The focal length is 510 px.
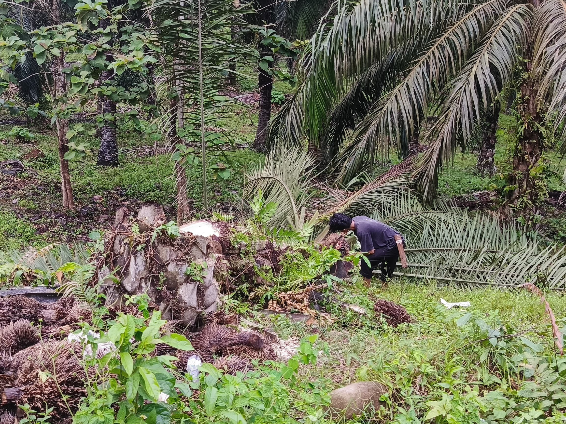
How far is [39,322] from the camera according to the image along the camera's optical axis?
2981mm

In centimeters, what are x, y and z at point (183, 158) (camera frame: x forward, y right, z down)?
(596, -117, -62)

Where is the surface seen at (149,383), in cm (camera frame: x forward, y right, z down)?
(177, -47, 60)

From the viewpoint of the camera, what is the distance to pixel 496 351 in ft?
9.24

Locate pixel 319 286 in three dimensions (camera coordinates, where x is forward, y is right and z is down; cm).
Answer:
(423, 29, 61)

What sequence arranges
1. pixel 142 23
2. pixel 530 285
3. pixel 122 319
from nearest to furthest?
pixel 122 319
pixel 530 285
pixel 142 23

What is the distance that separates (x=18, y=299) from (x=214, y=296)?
1.30 meters

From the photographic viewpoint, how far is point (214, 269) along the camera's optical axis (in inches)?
153

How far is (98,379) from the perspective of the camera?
89.2 inches

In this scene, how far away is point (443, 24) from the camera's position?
619cm

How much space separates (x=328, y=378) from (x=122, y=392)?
4.12 ft

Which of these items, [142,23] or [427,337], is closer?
[427,337]

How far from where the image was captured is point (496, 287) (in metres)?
5.09

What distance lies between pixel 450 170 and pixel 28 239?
9.00 metres

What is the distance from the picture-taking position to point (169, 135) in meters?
6.49

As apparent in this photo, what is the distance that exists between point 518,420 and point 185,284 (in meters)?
2.07

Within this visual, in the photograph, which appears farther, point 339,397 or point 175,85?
point 175,85

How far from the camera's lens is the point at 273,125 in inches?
296

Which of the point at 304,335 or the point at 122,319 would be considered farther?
the point at 304,335

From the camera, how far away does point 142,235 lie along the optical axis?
137 inches

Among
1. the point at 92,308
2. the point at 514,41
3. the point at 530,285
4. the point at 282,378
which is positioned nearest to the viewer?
the point at 282,378

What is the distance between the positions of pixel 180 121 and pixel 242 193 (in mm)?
1569

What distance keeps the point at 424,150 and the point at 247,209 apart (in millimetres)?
2492
